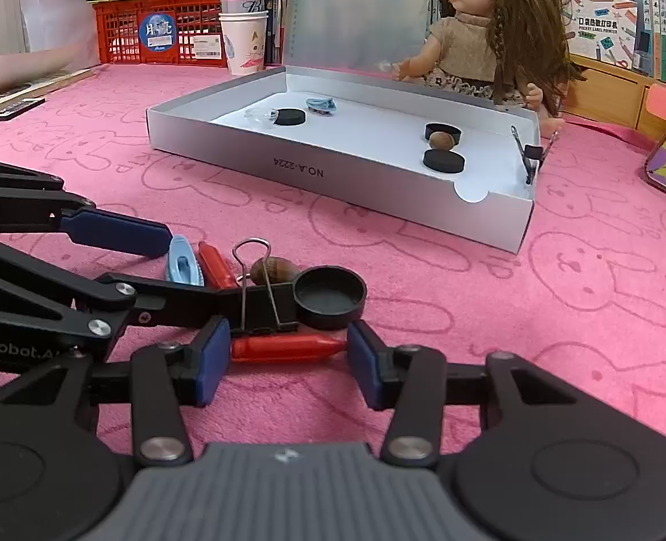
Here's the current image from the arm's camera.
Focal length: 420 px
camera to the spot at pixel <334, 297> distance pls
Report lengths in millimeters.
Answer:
180
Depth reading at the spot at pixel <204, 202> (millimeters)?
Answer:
265
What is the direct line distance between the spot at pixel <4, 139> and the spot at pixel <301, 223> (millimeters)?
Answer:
396
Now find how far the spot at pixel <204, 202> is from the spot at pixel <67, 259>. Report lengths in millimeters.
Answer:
97
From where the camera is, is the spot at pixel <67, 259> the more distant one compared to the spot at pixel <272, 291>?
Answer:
Yes.
